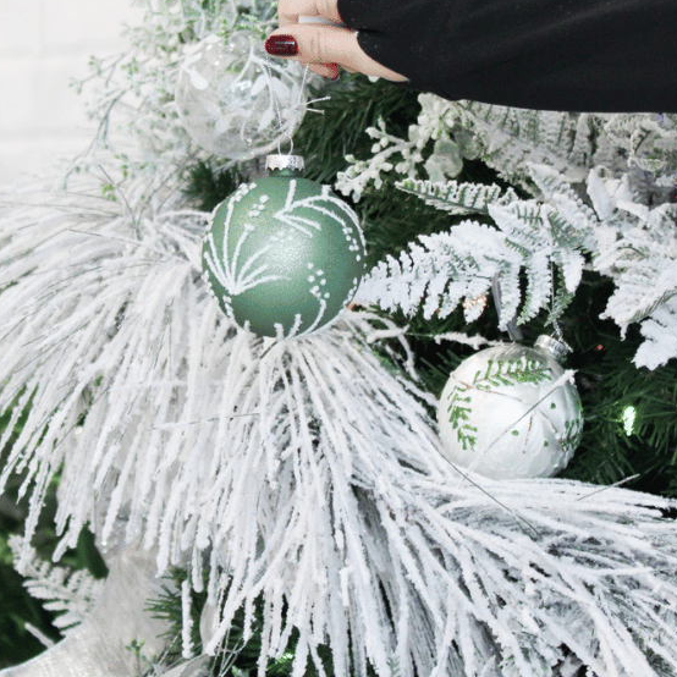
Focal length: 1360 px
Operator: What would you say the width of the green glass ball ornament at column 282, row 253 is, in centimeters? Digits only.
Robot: 7.8
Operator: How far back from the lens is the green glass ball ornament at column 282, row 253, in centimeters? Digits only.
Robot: 66.2
